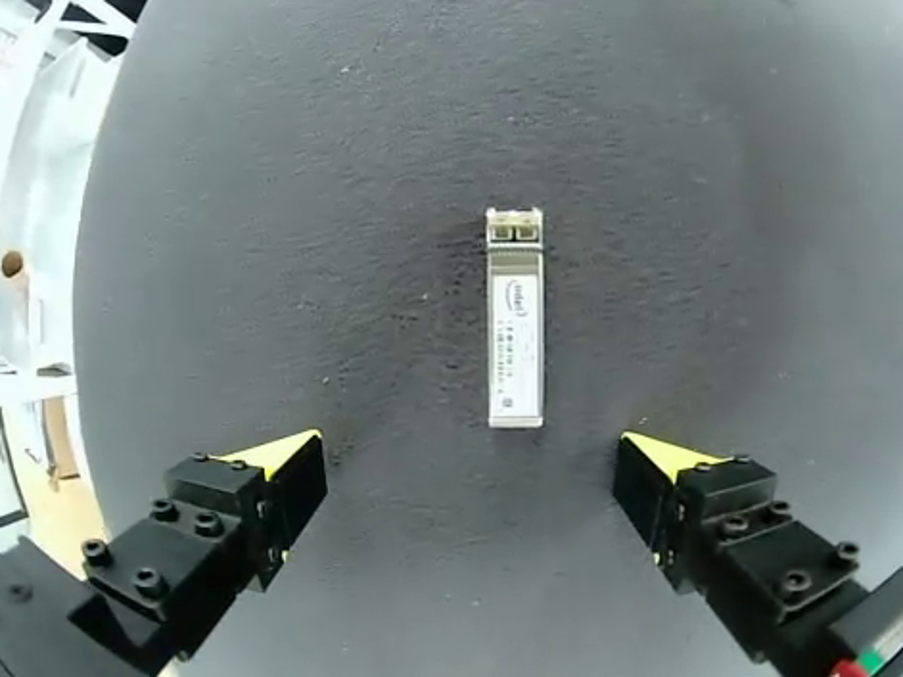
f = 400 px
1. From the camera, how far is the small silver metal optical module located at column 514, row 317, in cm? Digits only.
10.0
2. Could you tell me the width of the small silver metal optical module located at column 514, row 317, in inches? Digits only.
0.6
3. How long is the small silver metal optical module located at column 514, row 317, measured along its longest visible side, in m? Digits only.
0.056
